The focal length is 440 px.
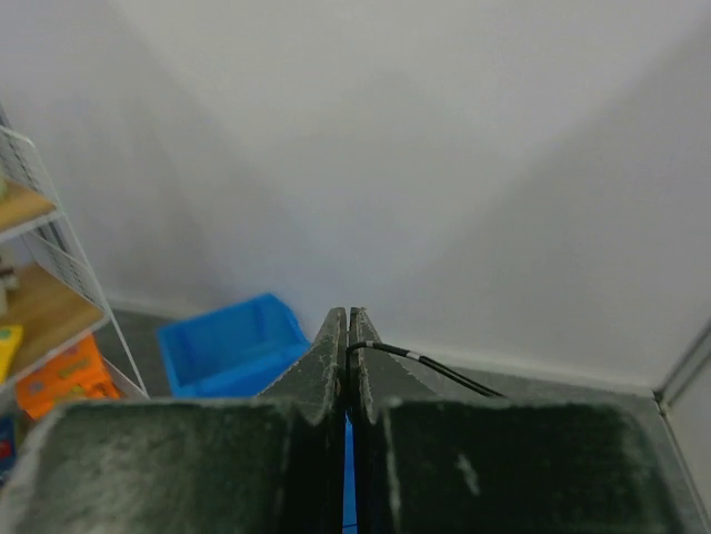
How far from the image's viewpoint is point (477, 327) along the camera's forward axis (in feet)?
2.590

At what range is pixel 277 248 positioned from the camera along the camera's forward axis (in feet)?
2.532

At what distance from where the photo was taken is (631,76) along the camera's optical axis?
1.660 ft

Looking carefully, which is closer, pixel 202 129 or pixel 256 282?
pixel 202 129

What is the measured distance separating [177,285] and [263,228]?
26.3cm

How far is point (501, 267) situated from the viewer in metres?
0.702

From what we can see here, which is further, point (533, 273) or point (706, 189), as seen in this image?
point (533, 273)

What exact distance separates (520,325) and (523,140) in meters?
0.338

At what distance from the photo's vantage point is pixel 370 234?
0.714 meters

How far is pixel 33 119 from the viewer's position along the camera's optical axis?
70.9 centimetres

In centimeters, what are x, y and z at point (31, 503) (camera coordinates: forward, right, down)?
(2.9, -2.2, 1.6)

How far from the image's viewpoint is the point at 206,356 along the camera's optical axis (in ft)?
2.549

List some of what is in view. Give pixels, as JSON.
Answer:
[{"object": "black wire", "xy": [413, 355]}]

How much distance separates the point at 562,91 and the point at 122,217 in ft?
2.448

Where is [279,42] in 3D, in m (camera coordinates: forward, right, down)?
(0.563, -0.097, -0.293)

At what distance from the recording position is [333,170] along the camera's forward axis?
25.94 inches

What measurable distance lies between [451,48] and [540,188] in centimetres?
22.8

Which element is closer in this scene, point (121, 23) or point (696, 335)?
point (121, 23)
